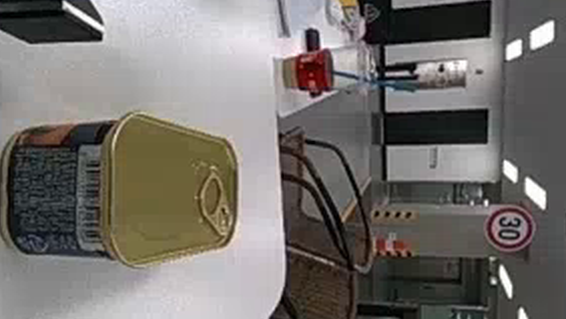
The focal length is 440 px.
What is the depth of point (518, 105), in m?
7.42
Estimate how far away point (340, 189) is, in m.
5.80
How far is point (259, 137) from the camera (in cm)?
41.4
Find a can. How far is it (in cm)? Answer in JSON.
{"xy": [119, 187], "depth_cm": 14.9}
